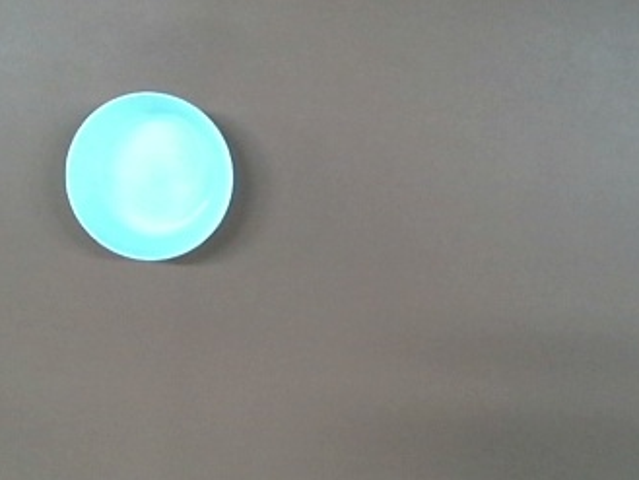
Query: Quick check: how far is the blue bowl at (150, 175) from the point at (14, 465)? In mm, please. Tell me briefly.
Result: ~265 mm
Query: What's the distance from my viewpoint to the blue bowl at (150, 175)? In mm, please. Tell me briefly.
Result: Around 568 mm.
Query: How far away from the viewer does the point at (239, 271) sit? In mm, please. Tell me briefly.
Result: Around 586 mm.
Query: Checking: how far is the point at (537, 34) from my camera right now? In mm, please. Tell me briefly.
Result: 579 mm from the camera.
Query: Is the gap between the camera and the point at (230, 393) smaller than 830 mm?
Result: Yes.
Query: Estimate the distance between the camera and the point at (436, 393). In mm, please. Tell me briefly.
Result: Roughly 609 mm.
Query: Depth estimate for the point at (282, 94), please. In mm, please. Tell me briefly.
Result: About 572 mm from the camera.
